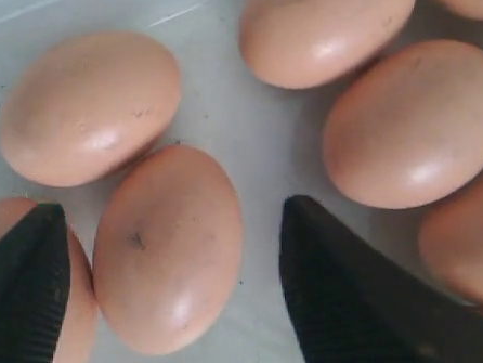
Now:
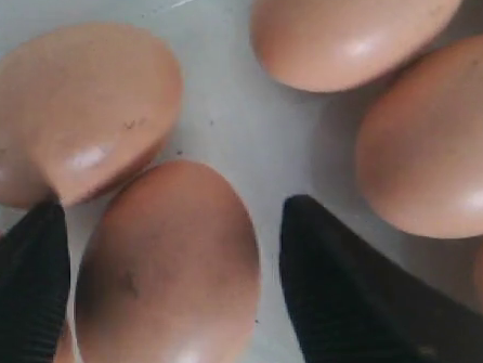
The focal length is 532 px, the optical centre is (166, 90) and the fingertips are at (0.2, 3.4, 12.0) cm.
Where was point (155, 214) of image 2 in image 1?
[158, 188]
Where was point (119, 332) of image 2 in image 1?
[129, 276]
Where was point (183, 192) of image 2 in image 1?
[181, 170]
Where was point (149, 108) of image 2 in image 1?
[154, 101]
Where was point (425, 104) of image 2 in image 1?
[378, 97]
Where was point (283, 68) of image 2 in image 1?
[263, 69]
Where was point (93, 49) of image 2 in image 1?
[108, 53]
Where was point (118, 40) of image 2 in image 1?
[129, 45]
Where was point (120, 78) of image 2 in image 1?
[130, 76]
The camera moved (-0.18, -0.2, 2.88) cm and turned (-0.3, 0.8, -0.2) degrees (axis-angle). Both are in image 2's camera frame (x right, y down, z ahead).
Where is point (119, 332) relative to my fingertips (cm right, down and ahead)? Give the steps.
In image 1: (129, 276)
Lens distortion: small
Corrected for the turn = (129, 276) rotated by (0.3, -0.8, 0.2) degrees = (121, 273)
Parallax in y = 273 - 332 = -59 px
Pixels from centre = 273 - 90 = 183 px
Depth = (focal length * move down - pixels from centre * move ahead) / parallax = (532 * (-0.2) - 183 * 2.88) / (-59) = (-106.4 - 527.04) / (-59) = -633.44 / (-59) = 10.7 cm
Right of the camera = (x - centre x) * depth / focal length = (119 - 166) * 10.7 / 532 = -0.9 cm
Down from the camera = (y - centre y) * depth / focal length = (332 - 90) * 10.7 / 532 = 4.9 cm
From the fingertips = (right, down, depth) - fingertips = (-0.9, 4.9, 10.7) - (0.2, 3.4, 12.0) = (-1.1, 1.5, -1.3) cm
Between the fingers? yes
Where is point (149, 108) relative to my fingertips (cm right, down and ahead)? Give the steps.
In image 1: (154, 101)
Lens distortion: small
Corrected for the turn = (154, 101) rotated by (0.3, -0.8, 0.2) degrees = (147, 98)
Parallax in y = 98 - 108 = -10 px
Pixels from centre = 98 - 90 = 8 px
Depth = (focal length * move down - pixels from centre * move ahead) / parallax = (532 * (-0.2) - 8 * 2.88) / (-10) = (-106.4 - 23.04) / (-10) = -129.44 / (-10) = 12.9 cm
Right of the camera = (x - centre x) * depth / focal length = (149 - 166) * 12.9 / 532 = -0.4 cm
Down from the camera = (y - centre y) * depth / focal length = (108 - 90) * 12.9 / 532 = 0.4 cm
From the fingertips = (right, down, depth) - fingertips = (-0.4, 0.4, 12.9) - (0.2, 3.4, 12.0) = (-0.6, -3.0, 0.9) cm
Between the fingers? no
